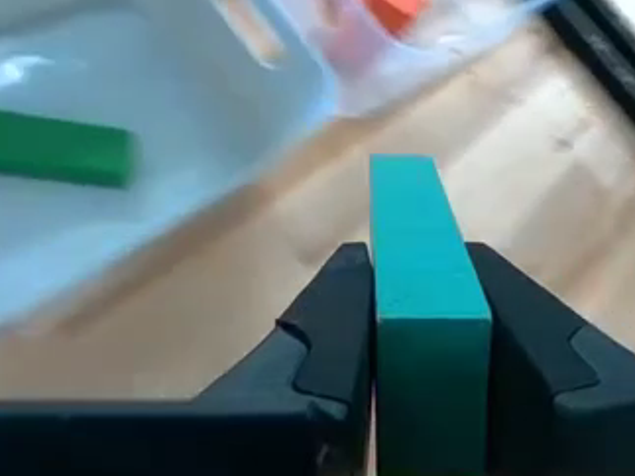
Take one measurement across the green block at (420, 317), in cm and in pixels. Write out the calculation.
True size ≈ 1.4 cm
Opposite edges: (376, 319), (490, 315)
Apparent size = √((490 - 376)² + (319 - 315)²) = 114 px
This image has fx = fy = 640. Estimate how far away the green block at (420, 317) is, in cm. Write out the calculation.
Depth = focal length × true size / apparent size = 640 × 1.4 / 114 = 7.9 cm
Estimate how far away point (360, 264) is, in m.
0.096
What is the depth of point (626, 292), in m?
0.432
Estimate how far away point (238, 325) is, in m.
0.295
